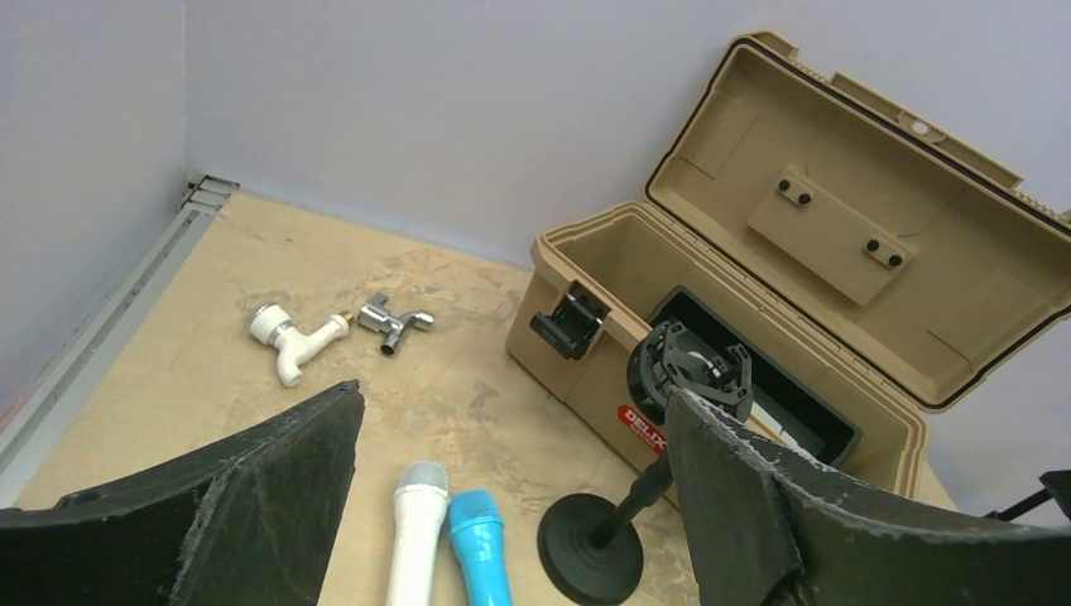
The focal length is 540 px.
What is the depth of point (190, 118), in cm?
67.7
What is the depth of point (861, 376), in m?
0.629
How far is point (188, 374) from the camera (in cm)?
50.4
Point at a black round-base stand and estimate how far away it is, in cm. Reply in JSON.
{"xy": [589, 539], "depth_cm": 51.9}
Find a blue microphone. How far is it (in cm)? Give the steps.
Pixel: (474, 516)
Endpoints: (455, 552), (502, 546)
Size in the image = sqrt((502 - 455)**2 + (552 - 546)**2) = 47 px
Actual size ~ 3.9 cm
Distance = focal length * actual size / size in the image = 540 * 3.9 / 47 = 44.8 cm
